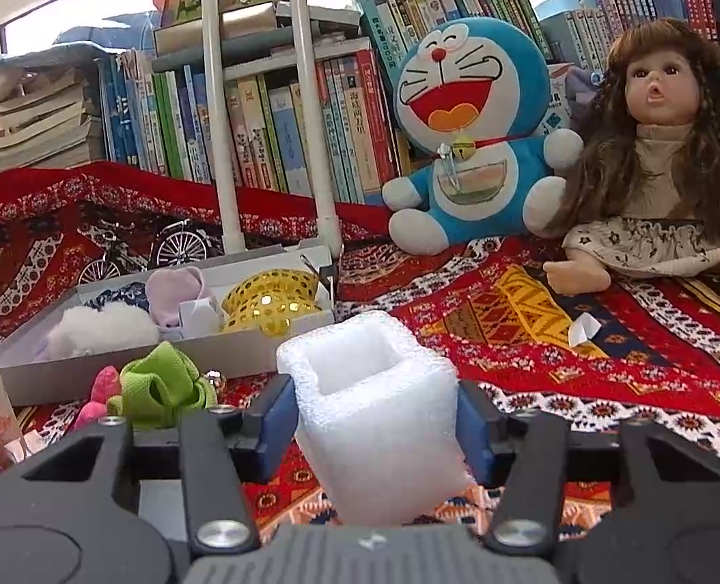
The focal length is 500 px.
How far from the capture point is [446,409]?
0.130m

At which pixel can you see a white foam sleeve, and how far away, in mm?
[377,411], 127 mm

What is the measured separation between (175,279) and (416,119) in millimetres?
290

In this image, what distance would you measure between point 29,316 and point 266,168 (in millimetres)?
372

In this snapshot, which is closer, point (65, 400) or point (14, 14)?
point (65, 400)

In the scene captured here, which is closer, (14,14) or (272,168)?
(272,168)

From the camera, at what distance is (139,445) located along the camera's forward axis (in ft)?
0.286

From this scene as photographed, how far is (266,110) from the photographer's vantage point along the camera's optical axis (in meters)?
0.603

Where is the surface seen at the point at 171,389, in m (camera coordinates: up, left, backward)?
(-0.050, 0.096, -0.244)

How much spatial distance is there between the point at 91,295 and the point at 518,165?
1.568ft

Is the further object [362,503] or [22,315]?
[22,315]

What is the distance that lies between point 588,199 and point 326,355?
0.311m

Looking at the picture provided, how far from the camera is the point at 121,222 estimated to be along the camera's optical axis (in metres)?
0.593

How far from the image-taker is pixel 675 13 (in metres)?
0.537

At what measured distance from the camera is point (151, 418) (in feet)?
0.784

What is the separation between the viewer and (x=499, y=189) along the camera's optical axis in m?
0.469

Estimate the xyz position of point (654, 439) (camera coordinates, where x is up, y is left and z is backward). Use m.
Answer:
(-0.027, -0.052, -0.078)

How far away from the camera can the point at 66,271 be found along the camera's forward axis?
0.573 m
